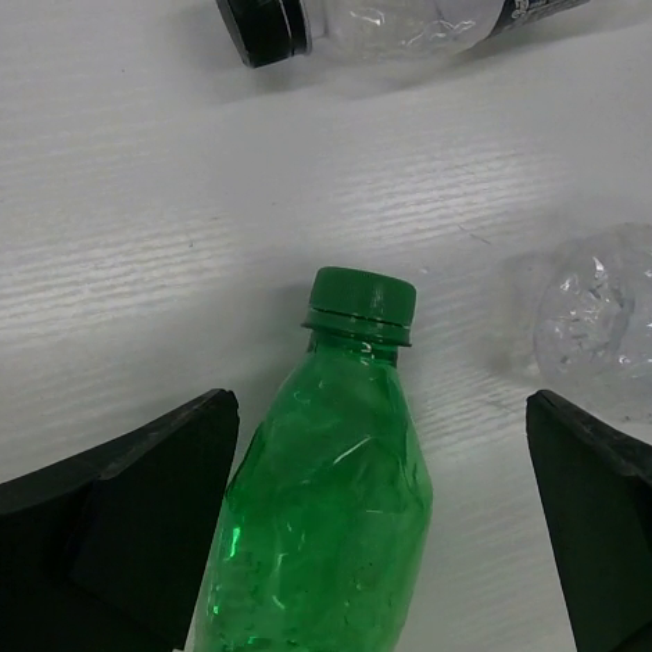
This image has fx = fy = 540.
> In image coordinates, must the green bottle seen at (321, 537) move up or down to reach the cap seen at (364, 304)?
up
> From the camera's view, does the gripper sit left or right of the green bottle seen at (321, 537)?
right
